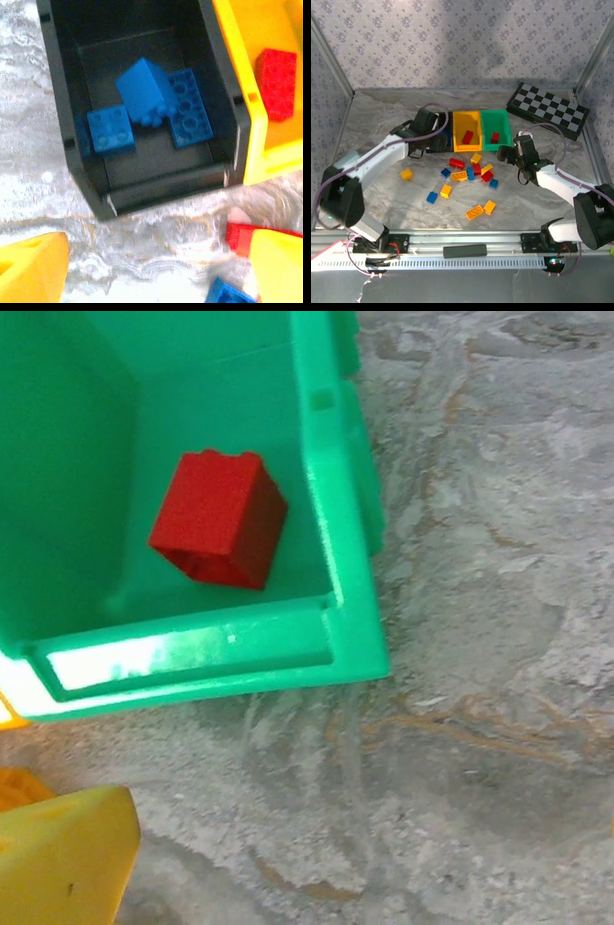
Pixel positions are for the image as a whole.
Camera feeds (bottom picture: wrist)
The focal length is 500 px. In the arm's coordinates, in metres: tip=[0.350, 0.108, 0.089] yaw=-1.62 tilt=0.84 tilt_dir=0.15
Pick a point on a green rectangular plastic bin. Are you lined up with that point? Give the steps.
Green rectangular plastic bin: pixel (338, 503)
Spot straight below the gripper: (424, 811)
Offset right in the image ≈ -0.007 m
Offset up in the image ≈ 0.068 m
Image right, in the arm's axes = (cos(yaw), sin(yaw)) = (cos(-1.62), sin(-1.62)) = (-0.049, -0.999)
Image up, in the arm's axes = (-sin(yaw), cos(yaw)) = (0.999, -0.049)
Move = offset right × image right + offset up × image up = -0.007 × (-0.049, -0.999) + 0.068 × (0.999, -0.049) = (0.068, 0.004) m
New position = tip + move = (0.350, 0.108) + (0.068, 0.004) = (0.418, 0.112) m
Length of the move = √(0.068² + 0.004²) = 0.068 m
Lined up (within 0.02 m)? 0.068 ≥ 0.02, so no
